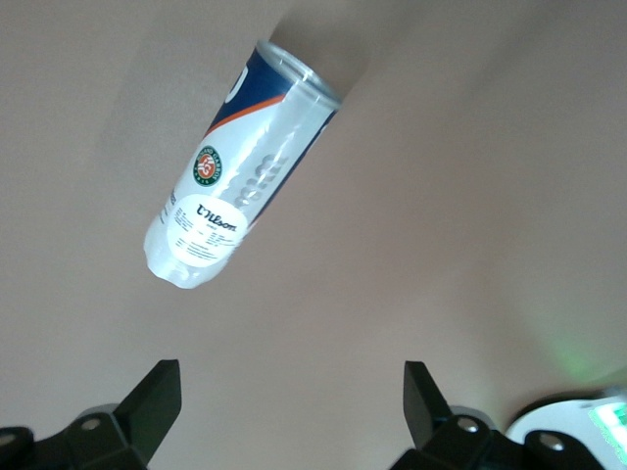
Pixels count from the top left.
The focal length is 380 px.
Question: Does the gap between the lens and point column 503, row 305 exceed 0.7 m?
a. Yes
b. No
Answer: b

